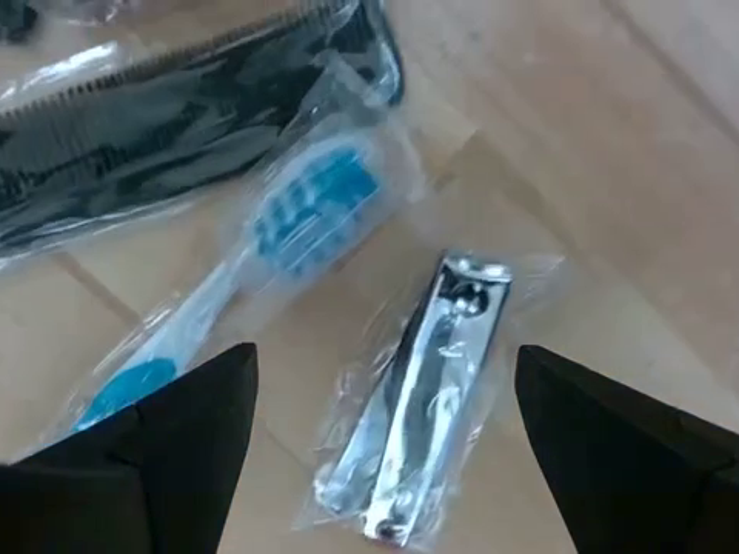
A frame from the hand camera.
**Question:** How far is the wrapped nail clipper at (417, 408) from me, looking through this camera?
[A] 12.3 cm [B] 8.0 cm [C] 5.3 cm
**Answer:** [A]

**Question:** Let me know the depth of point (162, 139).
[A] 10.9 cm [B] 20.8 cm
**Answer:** [A]

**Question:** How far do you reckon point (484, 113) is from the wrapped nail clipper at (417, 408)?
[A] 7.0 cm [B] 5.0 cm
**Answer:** [A]

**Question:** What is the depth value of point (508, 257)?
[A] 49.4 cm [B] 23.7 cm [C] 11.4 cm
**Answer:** [C]

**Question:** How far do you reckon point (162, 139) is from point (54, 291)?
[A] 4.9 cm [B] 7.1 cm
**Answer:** [A]

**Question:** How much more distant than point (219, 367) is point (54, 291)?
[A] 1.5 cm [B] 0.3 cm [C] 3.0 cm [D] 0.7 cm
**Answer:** [C]

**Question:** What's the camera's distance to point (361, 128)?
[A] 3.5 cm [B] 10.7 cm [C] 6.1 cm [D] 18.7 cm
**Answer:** [B]

